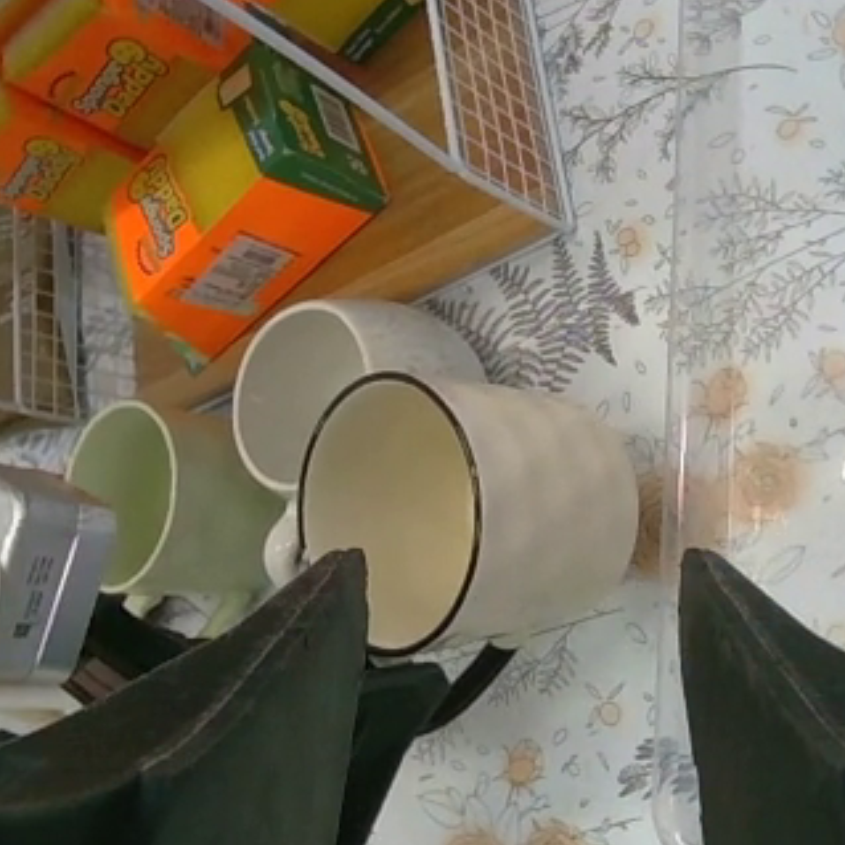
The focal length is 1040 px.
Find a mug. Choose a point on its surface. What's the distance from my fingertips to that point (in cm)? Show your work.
Where the fingertips would meet: pixel (521, 572), depth ≈ 14.9 cm
Mug: pixel (486, 499), depth ≈ 29.7 cm
Ahead = object depth - fingertip depth = 29.7 - 14.9 = 14.8 cm
Right of the fingertips ≈ -1.1 cm
Down from the fingertips ≈ -0.2 cm
Straight-line distance = √(ahead² + right² + down²) = √(14.8² + (-1.1)² + (-0.2)²) = 14.8 cm
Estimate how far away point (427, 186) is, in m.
0.489
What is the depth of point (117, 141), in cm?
54.1
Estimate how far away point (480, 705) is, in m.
0.446
